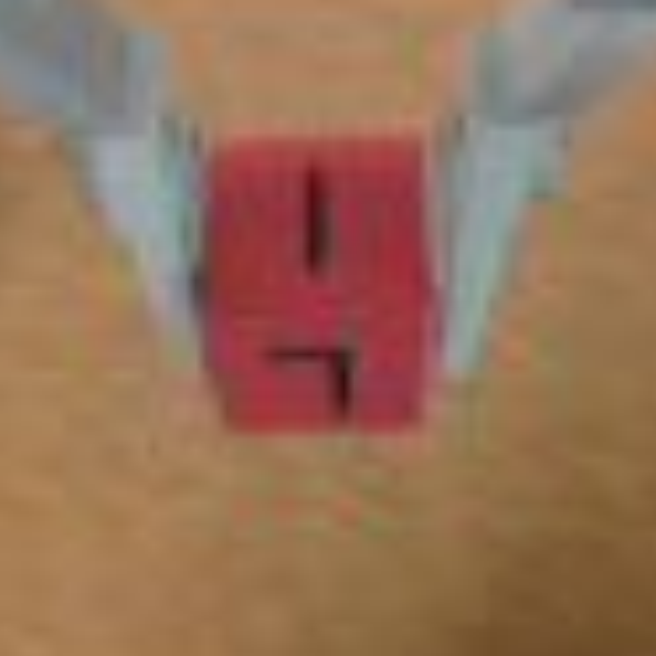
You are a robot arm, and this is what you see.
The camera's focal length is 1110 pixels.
Answer this for the image: the point at (132, 618) closer to the camera than the point at (132, 5)? Reply YES or NO.
YES
How far is it from the point at (333, 460) over to the point at (259, 587)?
Roughly 47 millimeters in a straight line.
quick q: the point at (375, 597) under 200 millimeters from the cam? Reply YES or NO.
NO
Depth to the point at (58, 238), please.
The point at (58, 238) sits about 401 millimeters away.
